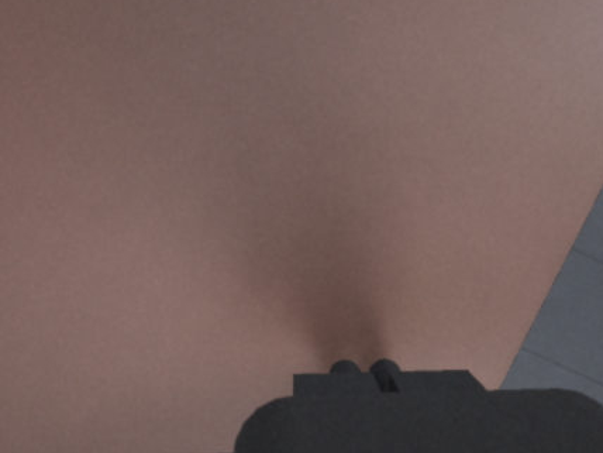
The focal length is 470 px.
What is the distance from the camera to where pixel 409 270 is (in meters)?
0.14

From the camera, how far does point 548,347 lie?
147 mm

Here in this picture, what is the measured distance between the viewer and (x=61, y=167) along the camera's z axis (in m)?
0.13

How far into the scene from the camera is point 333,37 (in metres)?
0.13

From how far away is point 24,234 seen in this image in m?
0.14

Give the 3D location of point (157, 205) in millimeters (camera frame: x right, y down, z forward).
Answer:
(-42, -6, 137)

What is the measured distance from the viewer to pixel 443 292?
5.64 inches

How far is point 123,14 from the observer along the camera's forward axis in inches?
5.10

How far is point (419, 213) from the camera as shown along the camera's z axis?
140mm

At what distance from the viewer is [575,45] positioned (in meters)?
0.14
